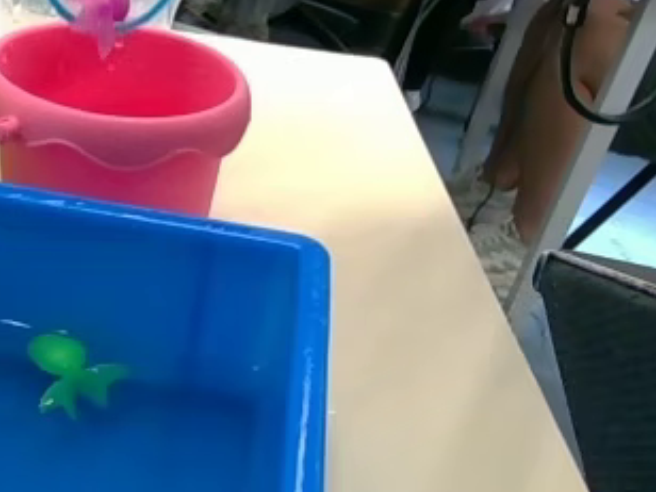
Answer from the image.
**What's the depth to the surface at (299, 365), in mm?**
about 232 mm

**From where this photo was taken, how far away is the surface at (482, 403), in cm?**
about 36.7 cm

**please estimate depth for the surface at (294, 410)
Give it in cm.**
about 21.9 cm

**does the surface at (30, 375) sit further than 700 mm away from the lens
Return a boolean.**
false

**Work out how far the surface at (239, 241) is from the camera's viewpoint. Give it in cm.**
about 27.5 cm

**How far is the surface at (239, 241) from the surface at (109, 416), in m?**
about 0.079 m

